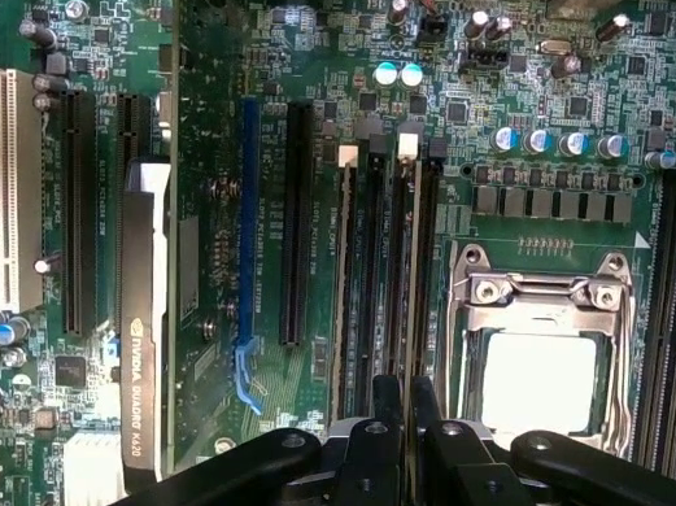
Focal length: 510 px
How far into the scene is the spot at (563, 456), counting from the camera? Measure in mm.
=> approximately 96 millimetres
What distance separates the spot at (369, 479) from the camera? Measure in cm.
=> approximately 8.7 centimetres
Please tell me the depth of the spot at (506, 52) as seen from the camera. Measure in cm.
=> approximately 17.5 centimetres
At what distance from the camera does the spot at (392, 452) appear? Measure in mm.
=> approximately 100 millimetres
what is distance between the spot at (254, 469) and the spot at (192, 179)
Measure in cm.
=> approximately 7.5 centimetres
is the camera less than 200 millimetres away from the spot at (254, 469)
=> yes
